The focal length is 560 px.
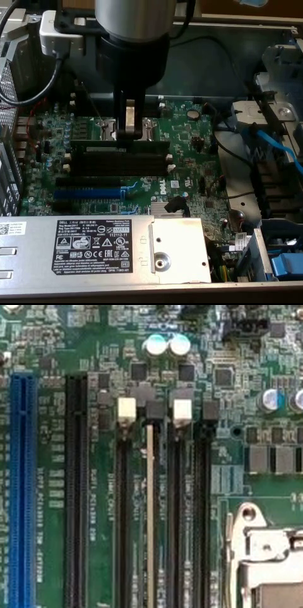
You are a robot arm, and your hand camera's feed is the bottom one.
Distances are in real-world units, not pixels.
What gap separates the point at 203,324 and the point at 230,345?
1.4cm

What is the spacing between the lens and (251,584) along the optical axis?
0.727 feet

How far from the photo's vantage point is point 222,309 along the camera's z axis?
0.744 feet

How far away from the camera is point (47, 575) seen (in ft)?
0.712

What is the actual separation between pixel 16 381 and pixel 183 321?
2.77 inches

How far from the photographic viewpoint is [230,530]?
0.226 meters

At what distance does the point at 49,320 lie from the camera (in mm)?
219

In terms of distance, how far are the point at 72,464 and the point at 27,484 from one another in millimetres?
18

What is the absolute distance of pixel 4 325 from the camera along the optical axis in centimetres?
21.7

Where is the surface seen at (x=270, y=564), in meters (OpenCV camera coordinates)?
(0.046, 0.042, 0.222)

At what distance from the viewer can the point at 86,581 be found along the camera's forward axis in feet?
0.714

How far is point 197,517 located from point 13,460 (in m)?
0.075

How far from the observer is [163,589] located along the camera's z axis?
22.1 centimetres

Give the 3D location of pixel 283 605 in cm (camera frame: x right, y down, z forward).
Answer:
(5.2, 5.9, 22.5)

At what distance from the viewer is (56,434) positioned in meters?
0.219

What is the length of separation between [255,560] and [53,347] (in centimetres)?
11.5

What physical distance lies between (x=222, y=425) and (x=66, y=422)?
62 millimetres

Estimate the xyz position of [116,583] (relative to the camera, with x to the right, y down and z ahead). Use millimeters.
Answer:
(-14, 49, 219)
